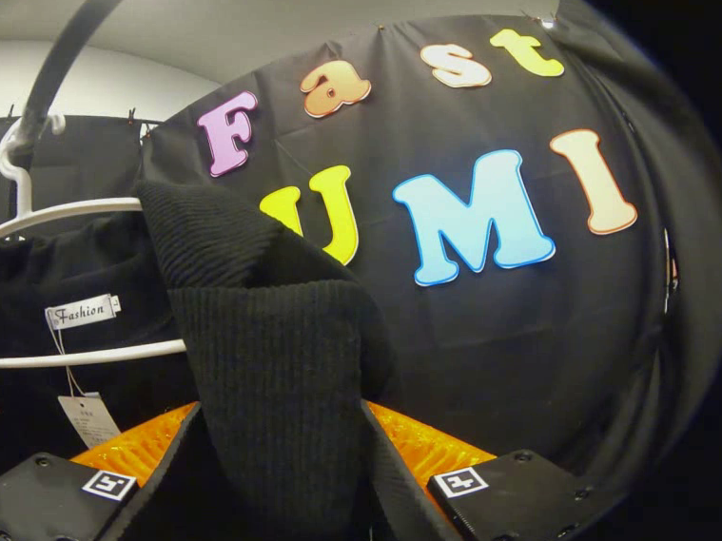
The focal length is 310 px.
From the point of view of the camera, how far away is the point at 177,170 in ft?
3.264

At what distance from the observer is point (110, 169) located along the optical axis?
2.927 feet

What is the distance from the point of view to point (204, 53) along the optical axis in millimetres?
1755

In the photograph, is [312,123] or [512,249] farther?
[312,123]

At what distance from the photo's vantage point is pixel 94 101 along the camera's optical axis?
139.7cm

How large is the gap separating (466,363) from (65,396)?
74.7 centimetres

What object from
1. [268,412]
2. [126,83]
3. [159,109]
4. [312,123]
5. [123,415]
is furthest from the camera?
[159,109]

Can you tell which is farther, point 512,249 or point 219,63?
point 219,63

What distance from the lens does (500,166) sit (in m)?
0.666

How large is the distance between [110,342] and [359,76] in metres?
1.029

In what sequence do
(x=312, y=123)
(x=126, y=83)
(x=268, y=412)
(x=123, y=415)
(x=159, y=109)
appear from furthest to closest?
(x=159, y=109)
(x=126, y=83)
(x=312, y=123)
(x=123, y=415)
(x=268, y=412)

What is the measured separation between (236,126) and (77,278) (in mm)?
1028

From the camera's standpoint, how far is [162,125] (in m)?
1.009

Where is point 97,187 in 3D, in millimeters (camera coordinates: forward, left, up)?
(848, 1030, 408)

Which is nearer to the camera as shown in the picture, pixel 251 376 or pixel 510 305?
pixel 251 376

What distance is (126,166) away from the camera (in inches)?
37.95

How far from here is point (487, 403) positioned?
0.659m

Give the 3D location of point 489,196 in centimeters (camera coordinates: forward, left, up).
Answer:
(67.9, -32.2, 19.9)

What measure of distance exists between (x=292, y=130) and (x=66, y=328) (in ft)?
3.074

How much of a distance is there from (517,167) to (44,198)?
1531mm

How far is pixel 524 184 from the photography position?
64.7 centimetres

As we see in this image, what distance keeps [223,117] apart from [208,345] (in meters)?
1.168

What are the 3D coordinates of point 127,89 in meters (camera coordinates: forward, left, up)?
(1.682, 1.926, 1.953)
